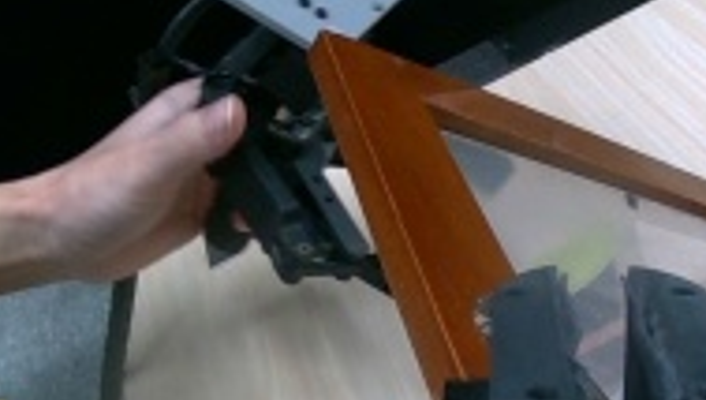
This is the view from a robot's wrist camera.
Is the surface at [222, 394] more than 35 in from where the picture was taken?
No
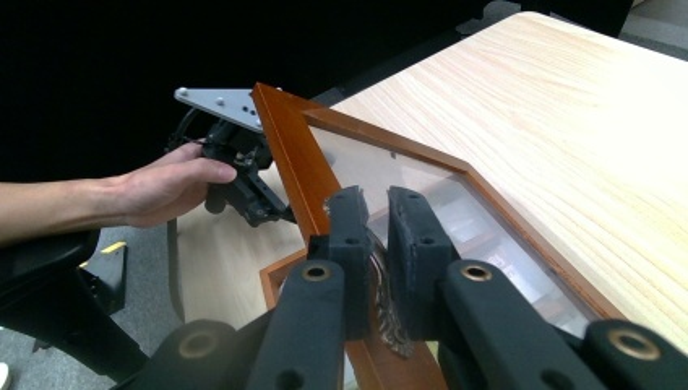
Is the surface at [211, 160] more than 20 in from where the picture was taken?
No
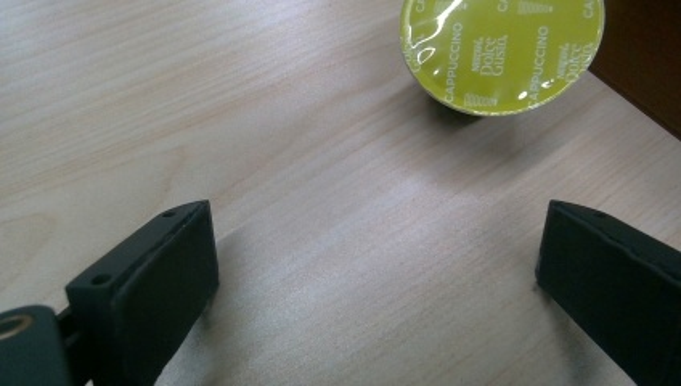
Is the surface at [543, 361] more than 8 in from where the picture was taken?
No
